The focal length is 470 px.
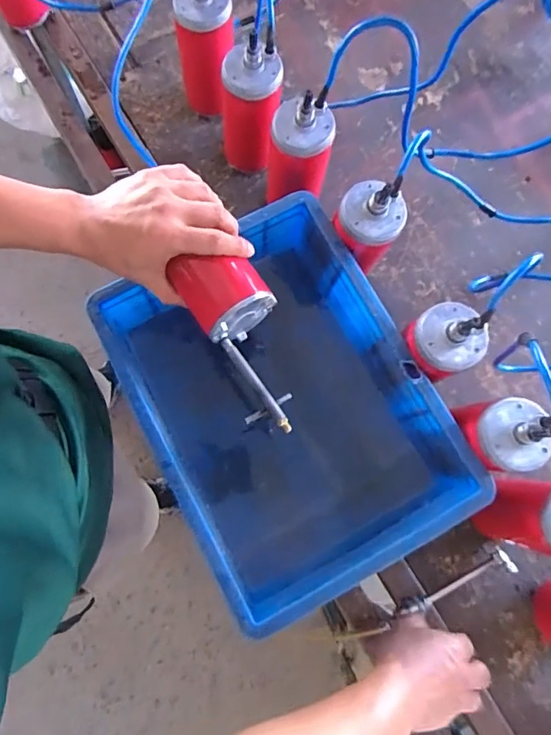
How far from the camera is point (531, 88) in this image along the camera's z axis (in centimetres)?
75.4

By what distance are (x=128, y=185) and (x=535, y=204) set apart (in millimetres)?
630

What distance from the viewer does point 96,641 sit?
1.258m

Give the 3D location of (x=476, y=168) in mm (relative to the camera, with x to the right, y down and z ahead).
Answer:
(310, -316, 751)

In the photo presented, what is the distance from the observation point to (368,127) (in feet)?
2.432

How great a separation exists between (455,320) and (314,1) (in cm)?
62.4

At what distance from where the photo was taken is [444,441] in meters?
0.535

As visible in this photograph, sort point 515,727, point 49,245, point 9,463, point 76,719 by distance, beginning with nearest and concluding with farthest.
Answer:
point 9,463, point 49,245, point 515,727, point 76,719

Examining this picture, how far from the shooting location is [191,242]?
0.427 metres

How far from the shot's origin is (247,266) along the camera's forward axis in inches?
18.77

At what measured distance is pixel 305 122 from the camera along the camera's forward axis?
1.736 ft

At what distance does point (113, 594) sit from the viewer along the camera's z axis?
1.273 metres

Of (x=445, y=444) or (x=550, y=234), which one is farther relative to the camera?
(x=550, y=234)

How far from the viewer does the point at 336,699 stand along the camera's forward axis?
0.443 m

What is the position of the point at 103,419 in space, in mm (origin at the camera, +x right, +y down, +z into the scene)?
(-216, 62, 578)

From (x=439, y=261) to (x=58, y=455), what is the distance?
58.2 cm

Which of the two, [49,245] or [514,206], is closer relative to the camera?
[49,245]

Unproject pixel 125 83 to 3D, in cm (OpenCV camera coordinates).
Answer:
(-23.9, -45.1, 71.2)

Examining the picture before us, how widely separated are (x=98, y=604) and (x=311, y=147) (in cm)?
127.2

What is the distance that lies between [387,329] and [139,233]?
0.933ft

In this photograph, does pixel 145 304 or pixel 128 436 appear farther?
pixel 128 436

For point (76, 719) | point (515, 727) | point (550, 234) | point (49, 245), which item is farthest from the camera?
point (76, 719)

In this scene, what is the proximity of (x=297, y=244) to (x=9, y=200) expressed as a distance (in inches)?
13.86
